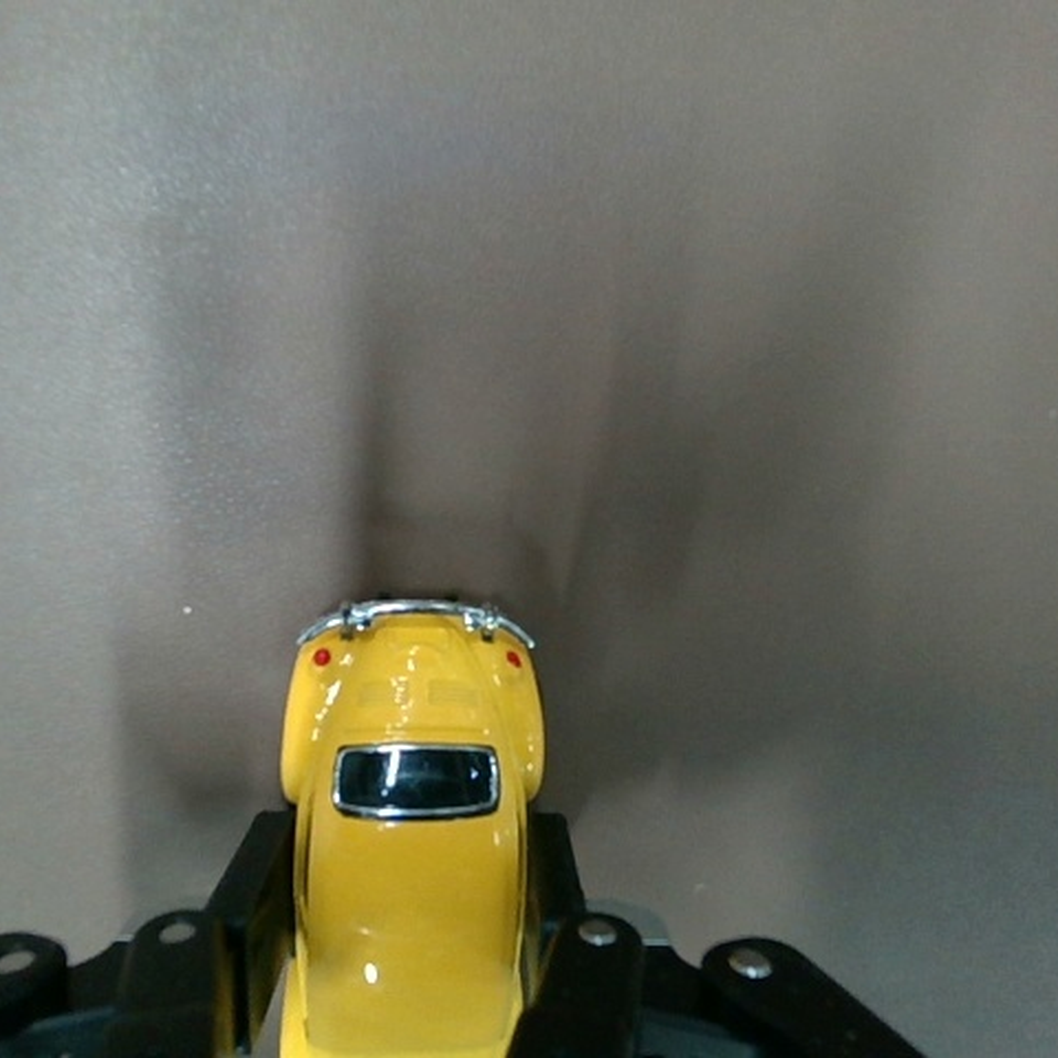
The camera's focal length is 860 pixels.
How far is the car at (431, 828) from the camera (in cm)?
13.9
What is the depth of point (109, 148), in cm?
13.2
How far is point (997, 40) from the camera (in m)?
0.14
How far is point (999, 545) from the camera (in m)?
0.17
